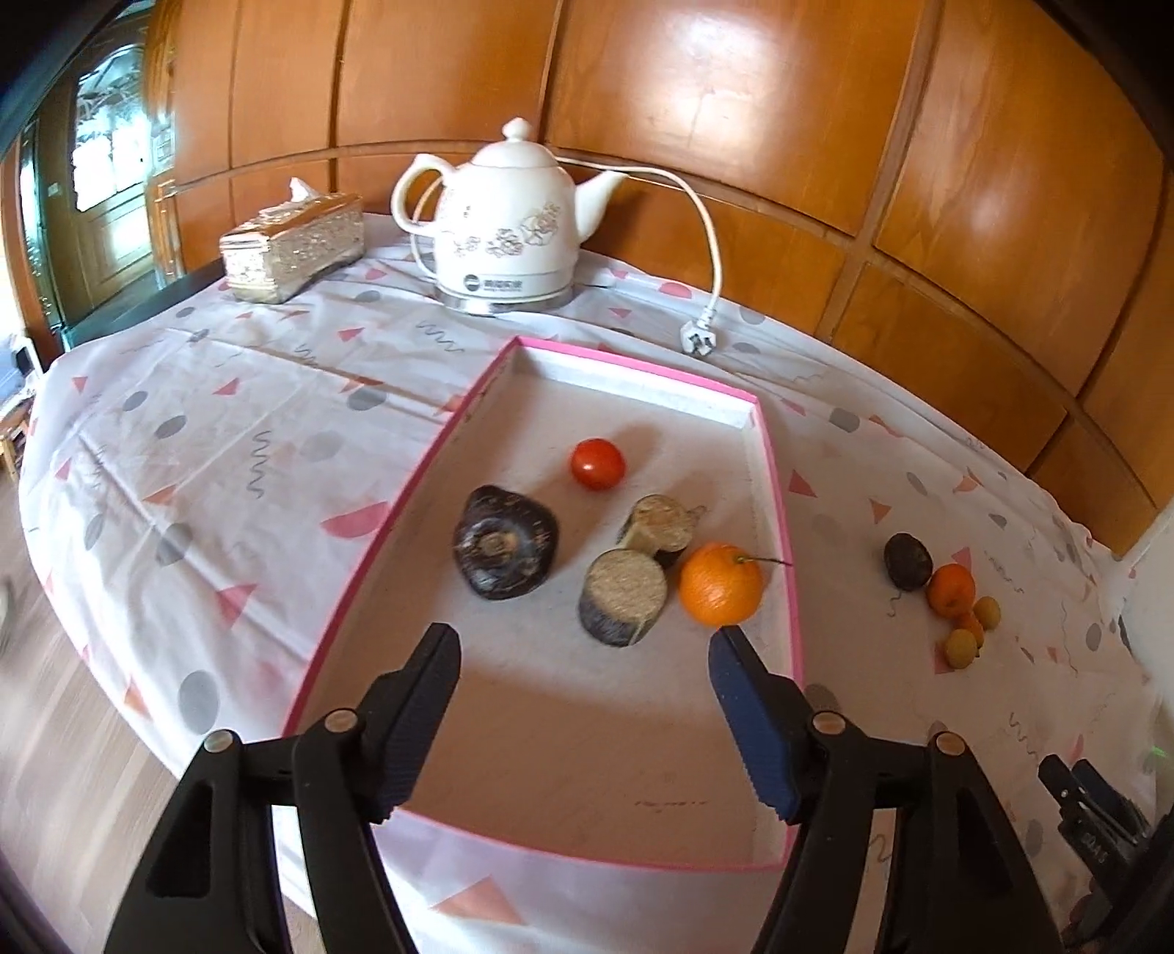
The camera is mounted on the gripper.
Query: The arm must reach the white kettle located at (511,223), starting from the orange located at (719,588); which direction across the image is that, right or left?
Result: Left
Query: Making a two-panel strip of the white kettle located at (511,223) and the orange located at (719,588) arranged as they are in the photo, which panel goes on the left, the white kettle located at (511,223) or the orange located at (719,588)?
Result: The white kettle
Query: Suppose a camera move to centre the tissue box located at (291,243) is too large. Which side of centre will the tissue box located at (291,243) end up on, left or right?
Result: Right
